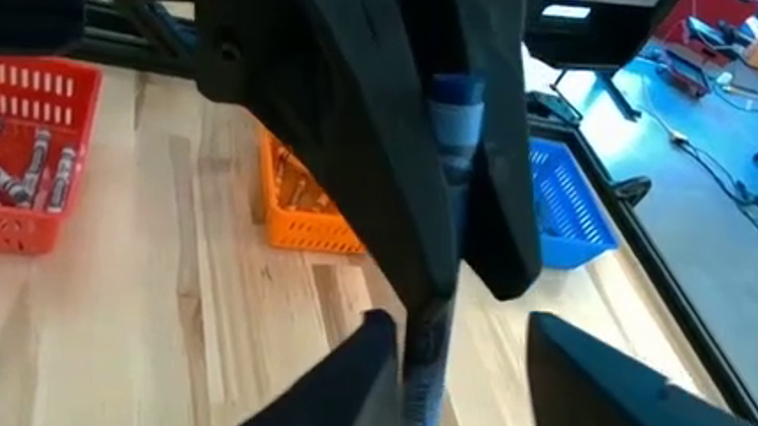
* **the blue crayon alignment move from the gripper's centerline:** 0.2 inches to the left; 1.8 inches up.
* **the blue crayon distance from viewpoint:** 3.5 inches.
